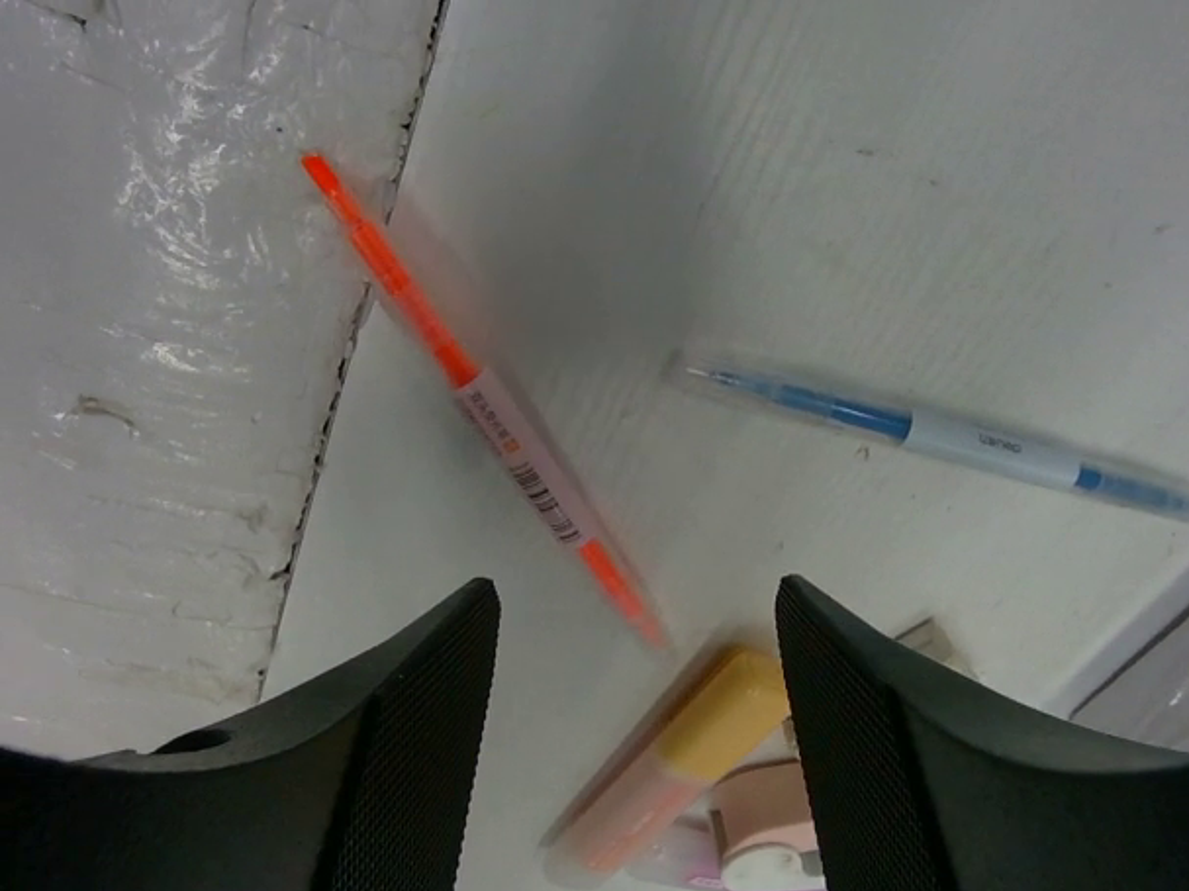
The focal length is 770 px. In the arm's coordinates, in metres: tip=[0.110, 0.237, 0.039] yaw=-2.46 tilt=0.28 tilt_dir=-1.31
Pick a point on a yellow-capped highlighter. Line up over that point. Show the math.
Yellow-capped highlighter: at (686, 754)
Going straight down, the gripper lands at: (619, 478)
Gap right in the picture ≈ 0.015 m
Gap up in the picture ≈ -0.086 m
Picture right, in the arm's axes = (cos(yaw), sin(yaw)) = (cos(-2.46), sin(-2.46)) = (-0.777, -0.630)
Picture up, in the arm's axes = (-sin(yaw), cos(yaw)) = (0.630, -0.777)
Move = gap right × picture right + gap up × picture up = 0.015 × (-0.777, -0.630) + (-0.086) × (0.630, -0.777) = (-0.066, 0.057) m
New position = tip + move = (0.110, 0.237) + (-0.066, 0.057) = (0.044, 0.294) m
Length of the move = √((-0.066)² + 0.057²) = 0.087 m
Already lined up (within 0.02 m)? 0.087 ≥ 0.02, so no
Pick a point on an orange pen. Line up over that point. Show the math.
Orange pen: at (492, 400)
Going straight down, the gripper lands at: (619, 478)
Gap right in the picture ≈ -0.026 m
Gap up in the picture ≈ 0.024 m
Picture right, in the arm's axes = (cos(yaw), sin(yaw)) = (cos(-2.46), sin(-2.46)) = (-0.777, -0.630)
Picture up, in the arm's axes = (-sin(yaw), cos(yaw)) = (0.630, -0.777)
Move = gap right × picture right + gap up × picture up = -0.026 × (-0.777, -0.630) + 0.024 × (0.630, -0.777) = (0.035, -0.002) m
New position = tip + move = (0.110, 0.237) + (0.035, -0.002) = (0.145, 0.235) m
Length of the move = √(0.035² + (-0.002)²) = 0.035 m
Already lined up (within 0.02 m)? 0.035 ≥ 0.02, so no
